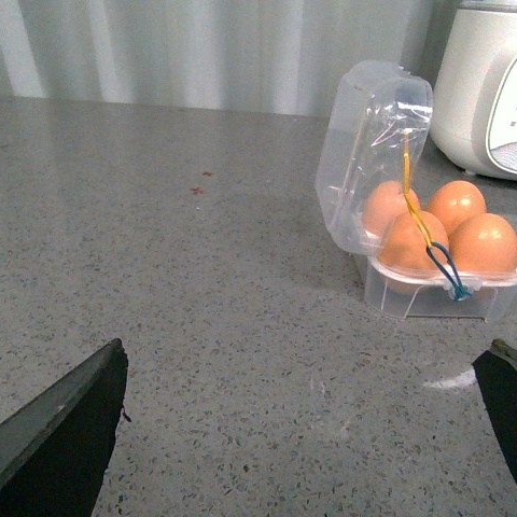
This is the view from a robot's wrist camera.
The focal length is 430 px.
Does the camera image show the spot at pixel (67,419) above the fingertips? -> no
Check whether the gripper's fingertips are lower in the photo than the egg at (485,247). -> yes
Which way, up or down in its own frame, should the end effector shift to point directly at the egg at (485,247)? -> down
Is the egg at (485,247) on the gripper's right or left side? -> right
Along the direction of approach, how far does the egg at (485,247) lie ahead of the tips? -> about 5.7 inches
